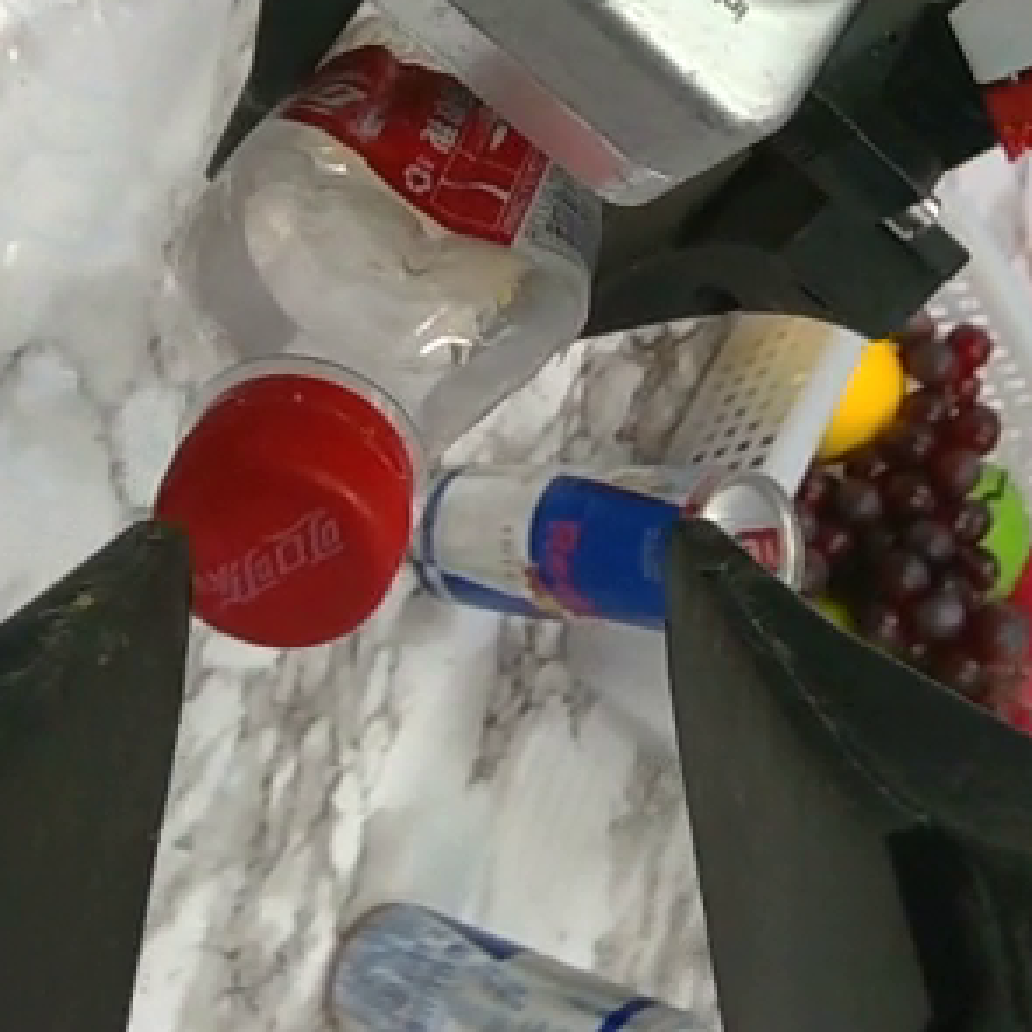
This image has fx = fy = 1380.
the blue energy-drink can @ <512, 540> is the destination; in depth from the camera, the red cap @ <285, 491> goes farther
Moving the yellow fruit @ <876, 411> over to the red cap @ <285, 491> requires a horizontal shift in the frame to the left.
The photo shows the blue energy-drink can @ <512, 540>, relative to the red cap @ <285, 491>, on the right.
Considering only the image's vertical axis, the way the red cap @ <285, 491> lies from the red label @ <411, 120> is down.
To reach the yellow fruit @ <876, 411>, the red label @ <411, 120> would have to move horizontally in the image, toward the right.
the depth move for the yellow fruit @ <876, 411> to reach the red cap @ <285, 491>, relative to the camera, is closer
